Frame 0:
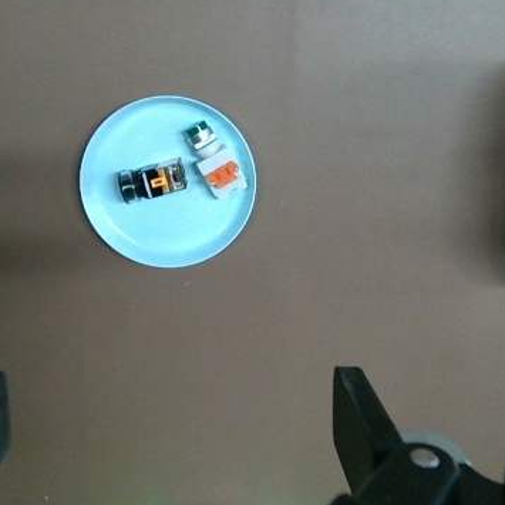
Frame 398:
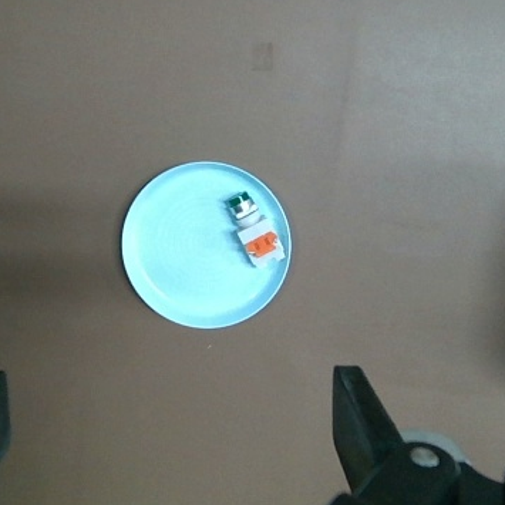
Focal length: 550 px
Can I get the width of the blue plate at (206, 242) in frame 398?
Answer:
0.187 m.
